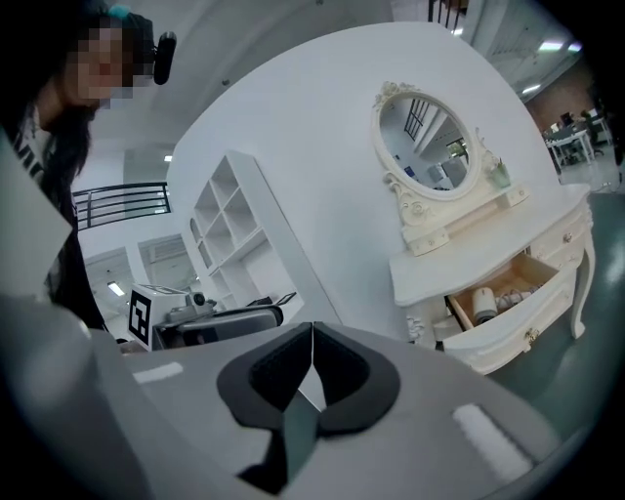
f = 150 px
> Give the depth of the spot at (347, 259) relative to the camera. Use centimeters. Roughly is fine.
90
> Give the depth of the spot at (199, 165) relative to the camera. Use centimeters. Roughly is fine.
134
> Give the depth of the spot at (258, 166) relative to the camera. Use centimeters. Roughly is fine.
101
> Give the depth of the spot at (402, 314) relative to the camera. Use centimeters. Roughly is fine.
83
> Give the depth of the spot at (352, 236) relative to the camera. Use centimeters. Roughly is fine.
85
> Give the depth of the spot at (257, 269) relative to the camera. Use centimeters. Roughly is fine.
127
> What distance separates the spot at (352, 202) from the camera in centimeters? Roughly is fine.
80
